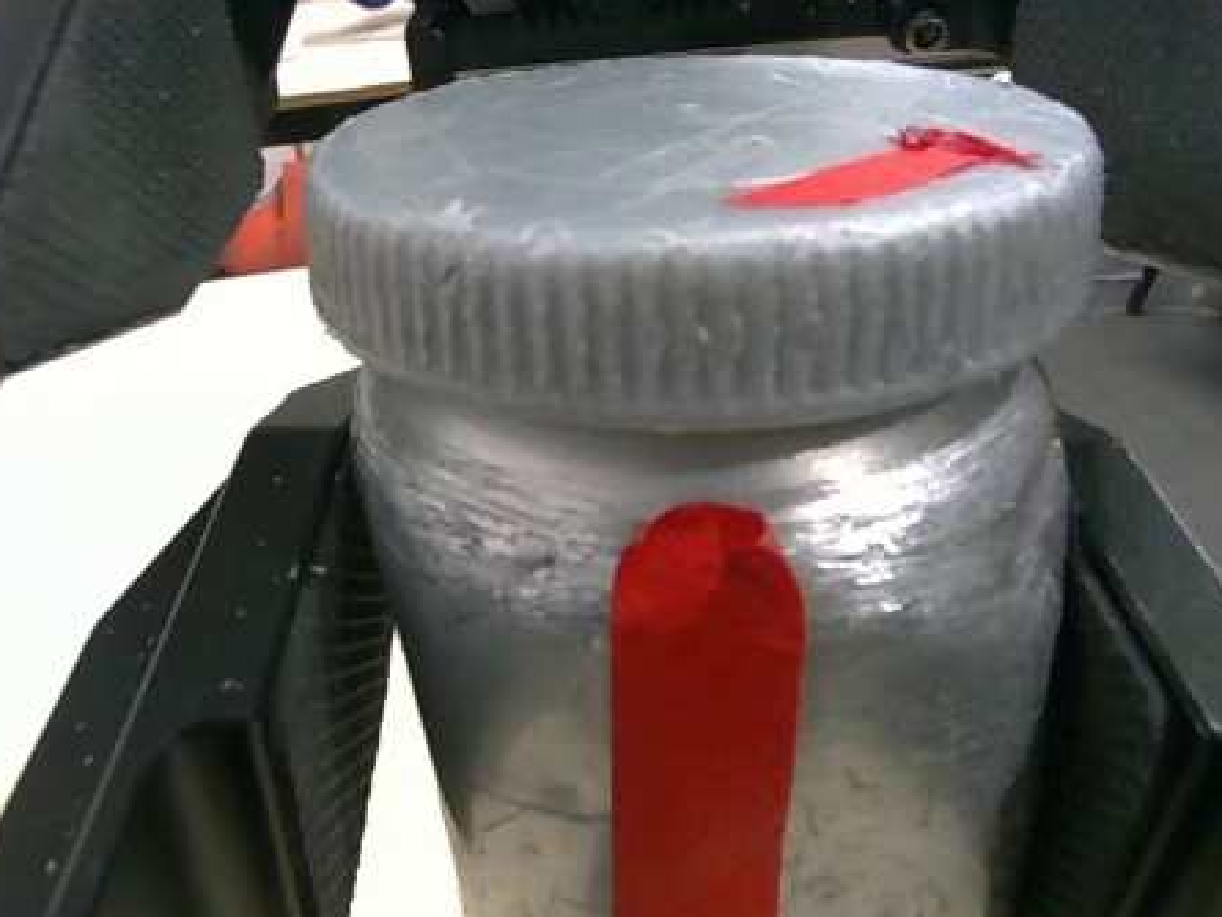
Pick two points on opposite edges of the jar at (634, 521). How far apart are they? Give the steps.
Physical size: about 4.2 cm
Opposite edges: (372, 521), (1064, 521)
Size in pixels = 1064 - 372 = 692 px
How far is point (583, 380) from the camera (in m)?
0.06
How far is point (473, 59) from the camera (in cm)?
13.2
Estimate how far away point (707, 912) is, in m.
0.06
